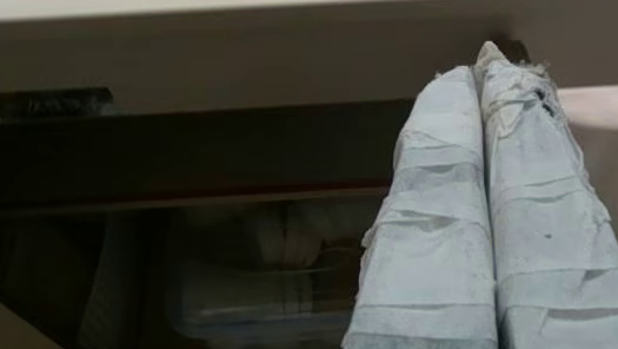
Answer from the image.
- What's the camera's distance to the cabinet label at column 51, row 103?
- 42.3 centimetres
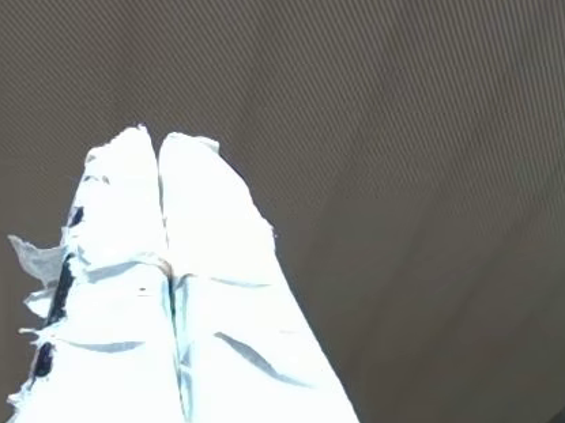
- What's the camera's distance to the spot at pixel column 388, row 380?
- 53.4 centimetres
